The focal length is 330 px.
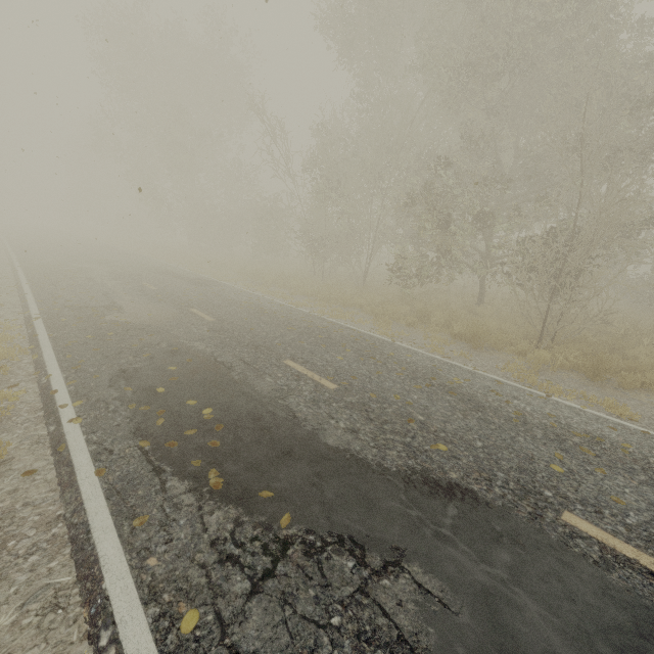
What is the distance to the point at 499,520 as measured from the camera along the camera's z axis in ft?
11.0

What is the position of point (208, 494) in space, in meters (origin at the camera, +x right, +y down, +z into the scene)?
(-1.24, 1.76, 3.44)

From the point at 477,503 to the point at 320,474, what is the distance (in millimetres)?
1738

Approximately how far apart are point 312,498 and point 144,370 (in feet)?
14.0

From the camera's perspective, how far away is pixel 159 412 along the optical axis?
4.78m

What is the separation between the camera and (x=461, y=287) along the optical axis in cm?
2027

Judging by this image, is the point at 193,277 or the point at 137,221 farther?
the point at 137,221

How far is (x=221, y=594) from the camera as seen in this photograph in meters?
2.54

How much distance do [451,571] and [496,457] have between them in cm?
198

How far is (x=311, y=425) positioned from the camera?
4.70 m

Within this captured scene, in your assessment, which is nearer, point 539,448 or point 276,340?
point 539,448

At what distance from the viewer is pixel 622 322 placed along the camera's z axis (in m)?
13.1

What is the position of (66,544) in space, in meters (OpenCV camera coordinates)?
(-2.36, 1.97, 2.97)

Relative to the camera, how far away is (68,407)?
4844 mm

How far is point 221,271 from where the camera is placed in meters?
20.1

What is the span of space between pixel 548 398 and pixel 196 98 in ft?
111

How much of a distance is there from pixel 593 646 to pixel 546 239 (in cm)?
1170

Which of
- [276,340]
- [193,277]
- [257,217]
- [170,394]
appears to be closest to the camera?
[170,394]

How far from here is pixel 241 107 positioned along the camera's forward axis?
30453 mm

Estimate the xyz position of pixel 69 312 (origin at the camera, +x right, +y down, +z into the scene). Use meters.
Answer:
(-7.23, -0.42, 9.20)

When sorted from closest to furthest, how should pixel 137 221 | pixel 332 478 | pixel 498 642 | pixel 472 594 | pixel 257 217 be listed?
pixel 498 642, pixel 472 594, pixel 332 478, pixel 257 217, pixel 137 221

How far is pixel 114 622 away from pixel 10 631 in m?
0.75
